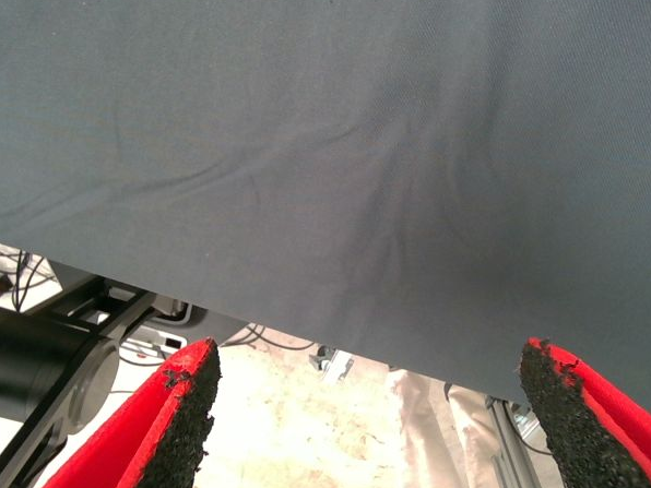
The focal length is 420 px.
For this image, is the spot at pixel 82,129 less than 4 inches away from the camera? (Y/N)
N
For this image, is the spot at pixel 164,465 less than 2 inches away from the camera? (Y/N)
N
For this image, is the spot at pixel 332,262 less than 20 inches away from the camera? (Y/N)
Y
